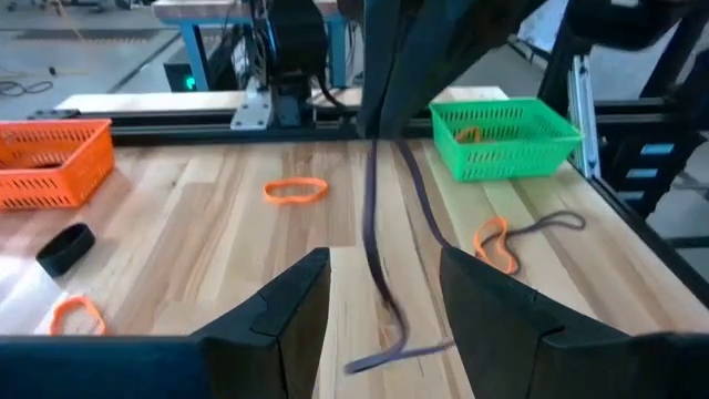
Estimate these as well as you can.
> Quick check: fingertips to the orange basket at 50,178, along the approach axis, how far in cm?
24.6
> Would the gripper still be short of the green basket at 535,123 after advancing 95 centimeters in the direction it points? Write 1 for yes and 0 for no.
0
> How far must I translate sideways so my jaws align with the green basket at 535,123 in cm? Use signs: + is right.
+22.6
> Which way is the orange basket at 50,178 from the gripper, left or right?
left
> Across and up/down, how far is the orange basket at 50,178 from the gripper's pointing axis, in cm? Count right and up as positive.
[-31.9, -4.4]
